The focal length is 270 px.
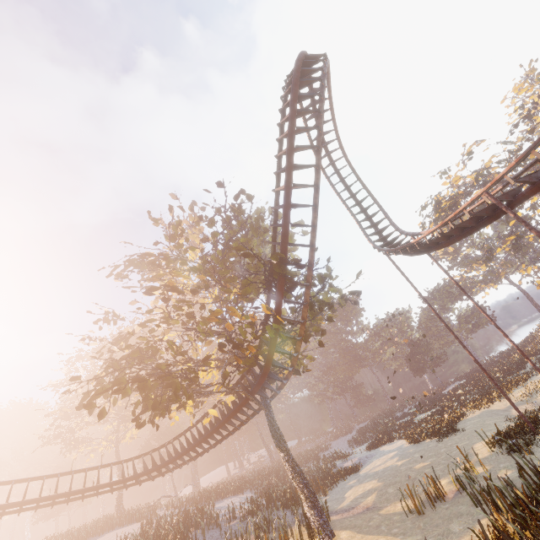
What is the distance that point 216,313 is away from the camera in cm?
1161

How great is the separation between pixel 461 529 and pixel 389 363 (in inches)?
2725

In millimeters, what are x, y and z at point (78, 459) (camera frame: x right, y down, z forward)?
(-39306, 38959, 55531)

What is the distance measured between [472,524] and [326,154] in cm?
2312

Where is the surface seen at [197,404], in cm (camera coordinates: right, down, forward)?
(-547, 1009, 2025)

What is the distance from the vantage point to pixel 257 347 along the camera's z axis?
45.0 feet

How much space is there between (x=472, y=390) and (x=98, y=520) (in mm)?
47445

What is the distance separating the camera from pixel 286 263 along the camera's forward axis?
1153cm

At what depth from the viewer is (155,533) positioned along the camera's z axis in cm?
1894

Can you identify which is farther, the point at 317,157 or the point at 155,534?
the point at 155,534

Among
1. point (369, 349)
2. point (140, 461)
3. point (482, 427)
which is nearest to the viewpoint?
point (482, 427)

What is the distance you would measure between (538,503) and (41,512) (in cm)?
7179

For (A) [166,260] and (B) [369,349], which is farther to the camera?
(B) [369,349]

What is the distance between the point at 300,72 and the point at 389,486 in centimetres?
2358

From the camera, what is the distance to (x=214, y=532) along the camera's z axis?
58.1ft

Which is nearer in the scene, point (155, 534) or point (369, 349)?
point (155, 534)

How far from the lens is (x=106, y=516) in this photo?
33.0m

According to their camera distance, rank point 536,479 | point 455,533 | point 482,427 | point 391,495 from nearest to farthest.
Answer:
point 455,533
point 536,479
point 391,495
point 482,427

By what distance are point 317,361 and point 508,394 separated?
183ft

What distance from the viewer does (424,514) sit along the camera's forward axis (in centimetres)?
1132

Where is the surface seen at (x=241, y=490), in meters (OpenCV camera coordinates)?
(-3.59, 27.99, 34.25)

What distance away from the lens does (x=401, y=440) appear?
26.2m

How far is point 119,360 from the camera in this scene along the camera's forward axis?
13.6 m
